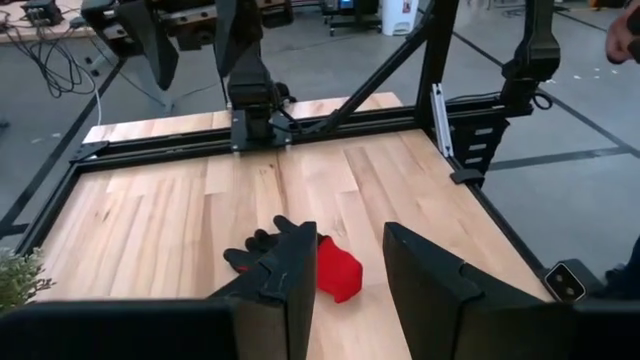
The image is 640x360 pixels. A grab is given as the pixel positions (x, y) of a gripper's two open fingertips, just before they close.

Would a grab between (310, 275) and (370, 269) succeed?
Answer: Yes

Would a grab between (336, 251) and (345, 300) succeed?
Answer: No

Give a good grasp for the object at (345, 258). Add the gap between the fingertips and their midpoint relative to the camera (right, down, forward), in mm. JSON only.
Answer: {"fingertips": [[314, 273], [368, 272]], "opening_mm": 73, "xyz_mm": [26, 123, 442]}

